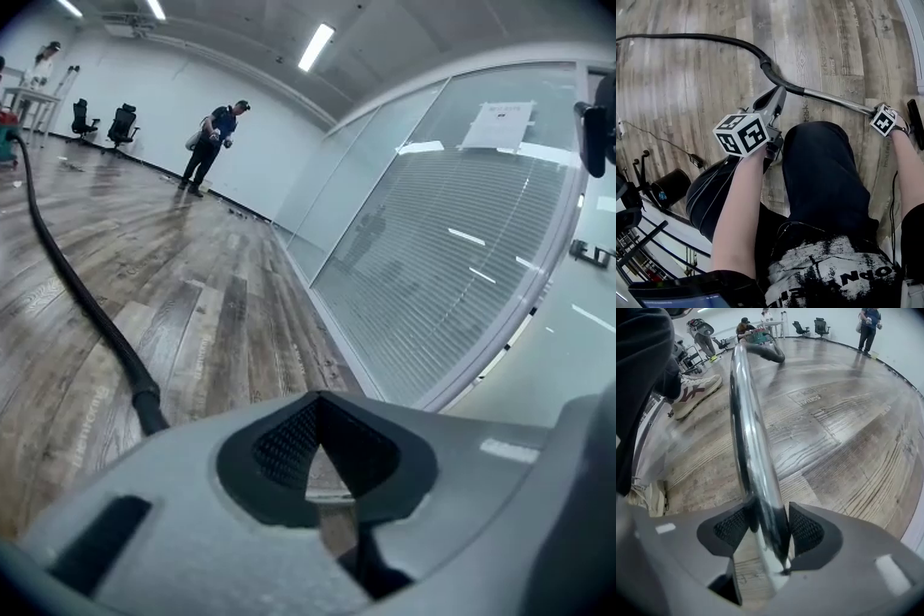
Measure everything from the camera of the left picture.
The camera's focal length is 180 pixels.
The estimated depth of the point at column 226, row 217 from the camera is 222.1 centimeters.
Measured from the camera, the point at column 278, row 168 sits behind the point at column 317, row 476 by 320.9 centimeters.
The z-distance from the camera to the point at column 473, row 292 is 48.5 centimeters.
Of the point at column 471, row 244 and the point at column 228, row 288, the one sitting further away is the point at column 228, row 288.
